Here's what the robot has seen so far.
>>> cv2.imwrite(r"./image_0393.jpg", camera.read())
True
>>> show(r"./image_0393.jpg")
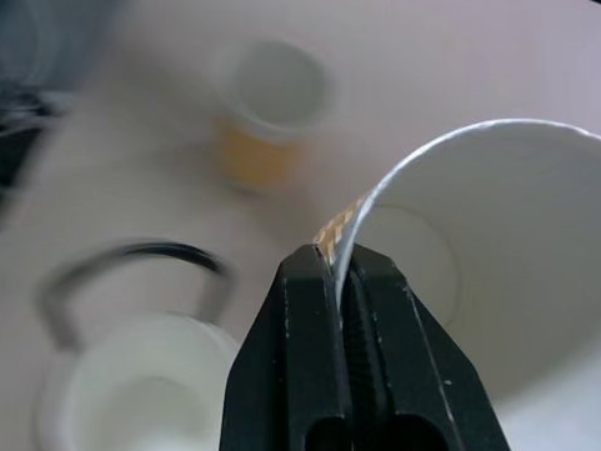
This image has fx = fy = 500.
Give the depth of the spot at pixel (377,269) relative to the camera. 78 mm
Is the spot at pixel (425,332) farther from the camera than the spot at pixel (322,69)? no
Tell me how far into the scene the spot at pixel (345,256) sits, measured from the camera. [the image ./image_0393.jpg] 79 mm
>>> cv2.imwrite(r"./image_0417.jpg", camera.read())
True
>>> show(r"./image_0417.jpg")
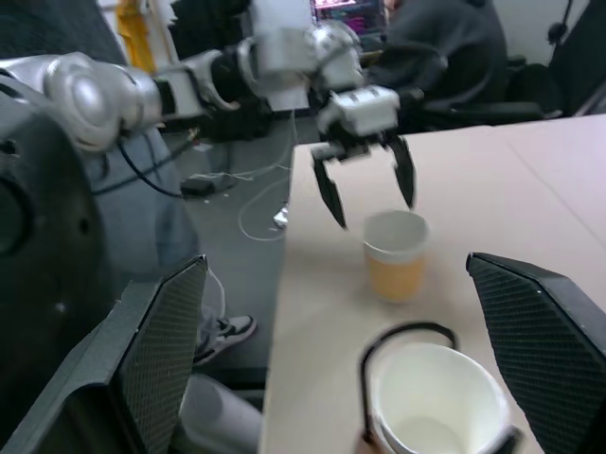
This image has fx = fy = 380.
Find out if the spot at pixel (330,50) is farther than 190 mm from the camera yes
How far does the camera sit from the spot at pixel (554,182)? 559 mm
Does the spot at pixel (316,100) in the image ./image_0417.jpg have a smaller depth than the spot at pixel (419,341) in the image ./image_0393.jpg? no
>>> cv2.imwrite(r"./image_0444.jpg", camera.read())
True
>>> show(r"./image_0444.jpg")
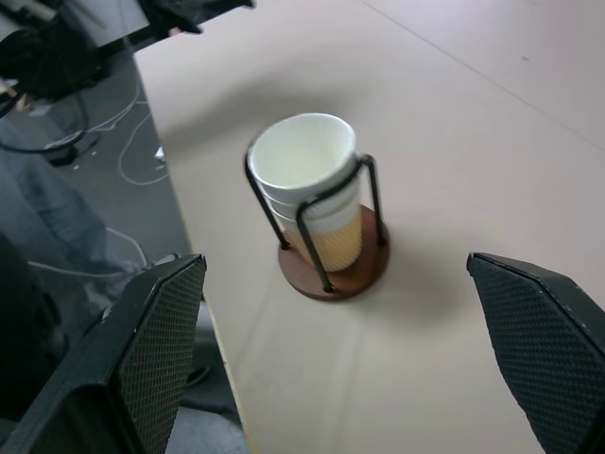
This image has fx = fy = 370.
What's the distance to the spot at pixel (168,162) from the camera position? 475 mm
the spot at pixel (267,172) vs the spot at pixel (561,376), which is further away the spot at pixel (267,172)
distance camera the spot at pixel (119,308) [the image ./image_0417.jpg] 70 mm
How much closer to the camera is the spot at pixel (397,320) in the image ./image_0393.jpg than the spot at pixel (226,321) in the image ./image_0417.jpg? 1170 mm
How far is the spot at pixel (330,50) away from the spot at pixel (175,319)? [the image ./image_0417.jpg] 349 mm
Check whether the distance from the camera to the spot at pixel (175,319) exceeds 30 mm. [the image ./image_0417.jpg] yes
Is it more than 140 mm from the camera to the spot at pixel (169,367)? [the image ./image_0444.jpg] no
